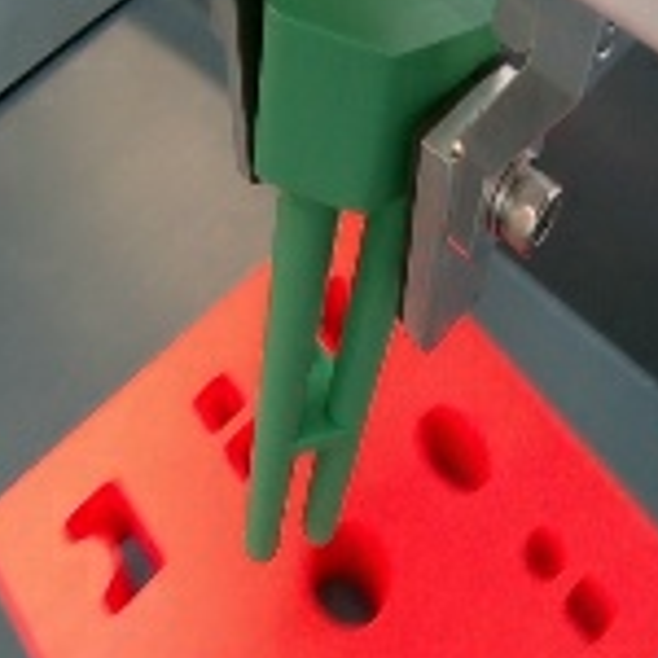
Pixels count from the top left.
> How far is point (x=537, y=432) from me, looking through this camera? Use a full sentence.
As far as I can tell, point (x=537, y=432) is 32.9 cm from the camera.
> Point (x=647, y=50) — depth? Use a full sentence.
Seen from the camera, point (x=647, y=50) lies at a depth of 34.2 cm.
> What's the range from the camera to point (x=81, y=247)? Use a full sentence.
In camera coordinates, point (x=81, y=247) has a depth of 42.4 cm.
